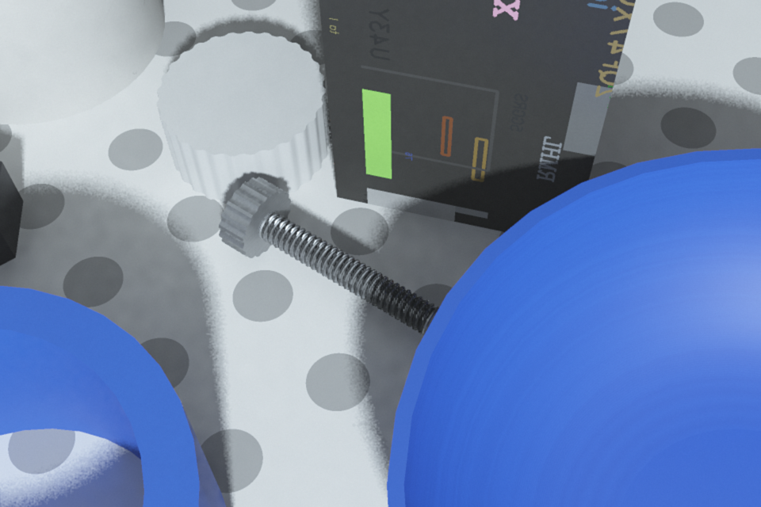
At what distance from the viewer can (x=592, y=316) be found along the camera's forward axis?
21.7 cm

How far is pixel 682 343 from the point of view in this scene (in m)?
0.222

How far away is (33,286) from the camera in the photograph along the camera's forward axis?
24.6 cm

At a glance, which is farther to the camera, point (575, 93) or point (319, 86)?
point (319, 86)

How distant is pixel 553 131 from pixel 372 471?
8.6 cm

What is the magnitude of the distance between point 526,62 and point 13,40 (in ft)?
0.446

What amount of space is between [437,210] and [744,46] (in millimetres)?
113

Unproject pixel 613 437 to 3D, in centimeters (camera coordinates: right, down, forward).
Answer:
(5.2, 4.1, 21.5)

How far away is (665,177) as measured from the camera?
8.14 inches

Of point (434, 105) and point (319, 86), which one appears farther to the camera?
point (319, 86)

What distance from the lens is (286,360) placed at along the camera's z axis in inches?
9.16

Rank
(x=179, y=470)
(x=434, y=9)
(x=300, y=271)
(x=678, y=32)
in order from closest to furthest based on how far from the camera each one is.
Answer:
(x=179, y=470) < (x=434, y=9) < (x=300, y=271) < (x=678, y=32)

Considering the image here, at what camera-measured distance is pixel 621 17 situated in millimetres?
185

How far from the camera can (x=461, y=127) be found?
22.3cm

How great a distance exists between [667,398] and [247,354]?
0.099 meters

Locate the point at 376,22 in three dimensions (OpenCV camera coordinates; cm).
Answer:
(-0.1, -4.8, 20.3)

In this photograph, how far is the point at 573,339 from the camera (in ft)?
0.708
